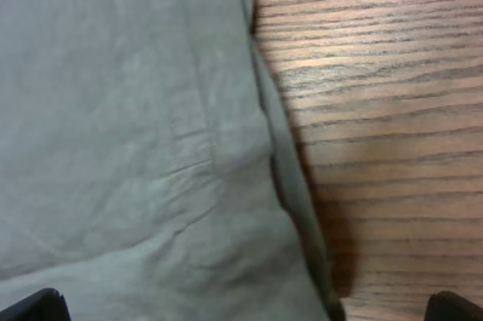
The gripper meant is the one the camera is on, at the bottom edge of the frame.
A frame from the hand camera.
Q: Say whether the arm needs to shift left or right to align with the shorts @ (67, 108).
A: left
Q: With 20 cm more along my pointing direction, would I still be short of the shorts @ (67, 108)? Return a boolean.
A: false
